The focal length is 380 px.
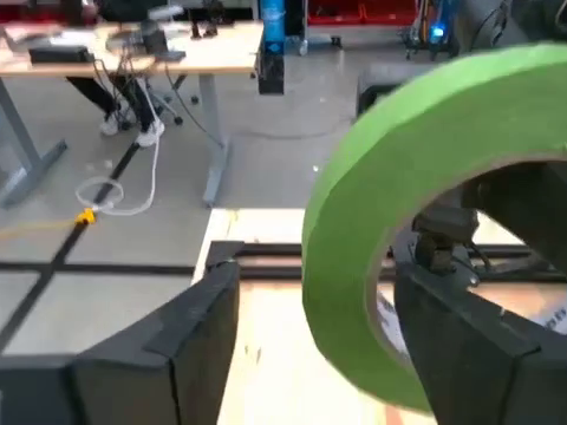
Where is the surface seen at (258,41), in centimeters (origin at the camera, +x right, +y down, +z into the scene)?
(-13.0, -87.3, 196.0)

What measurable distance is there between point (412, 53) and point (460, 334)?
443.8 cm

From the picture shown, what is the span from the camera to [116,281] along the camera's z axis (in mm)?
1757

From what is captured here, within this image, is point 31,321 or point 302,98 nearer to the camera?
point 31,321

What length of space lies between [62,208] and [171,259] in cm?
84.7

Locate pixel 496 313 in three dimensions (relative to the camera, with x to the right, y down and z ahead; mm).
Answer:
(41, 20, 73)

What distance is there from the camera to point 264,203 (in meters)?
2.176

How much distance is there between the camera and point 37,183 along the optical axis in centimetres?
240.7

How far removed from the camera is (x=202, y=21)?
2212mm

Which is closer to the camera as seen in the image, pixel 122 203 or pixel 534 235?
pixel 534 235

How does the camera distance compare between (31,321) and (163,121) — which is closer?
(31,321)

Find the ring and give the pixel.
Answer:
(424,236)

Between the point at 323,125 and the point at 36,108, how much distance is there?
248.2cm

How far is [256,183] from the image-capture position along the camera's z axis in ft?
7.669

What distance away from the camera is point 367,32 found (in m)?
4.311

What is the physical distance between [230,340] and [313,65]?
419.9 cm

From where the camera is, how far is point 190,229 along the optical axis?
203.9cm

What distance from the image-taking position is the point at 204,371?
7.5 cm
